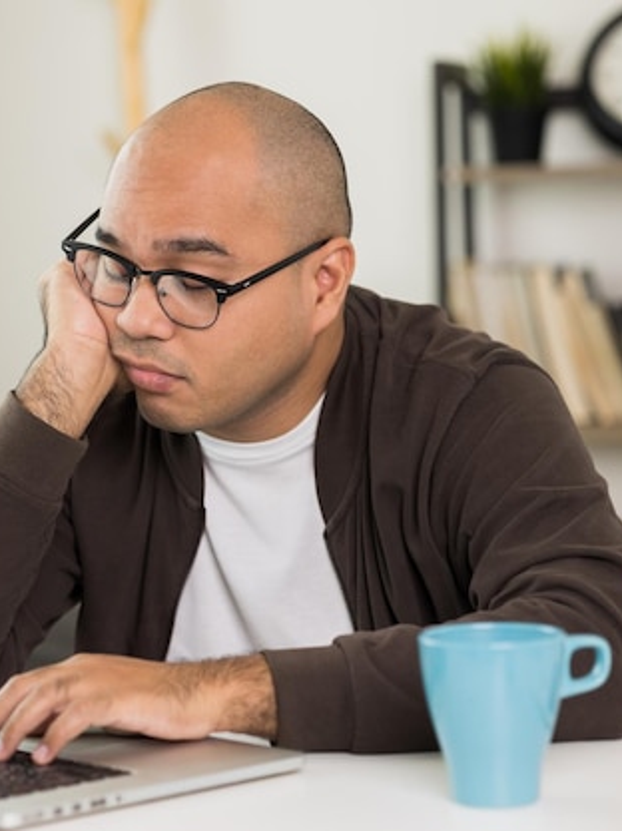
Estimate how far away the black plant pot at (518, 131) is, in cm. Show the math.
Edges: (488, 112), (547, 112)
Actual span ≈ 11.7 cm
Apparent span = 547 - 488 = 59 px
Focal length ≈ 1930 px
Depth = focal length * actual span / apparent span = 1930 * 11.7 / 59 = 382.7 cm
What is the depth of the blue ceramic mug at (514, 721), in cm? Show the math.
Edges: (419, 665), (611, 665)
Actual span ≈ 12.0 cm
Apparent span = 611 - 419 = 192 px
Depth = focal length * actual span / apparent span = 1930 * 12.0 / 192 = 120.6 cm
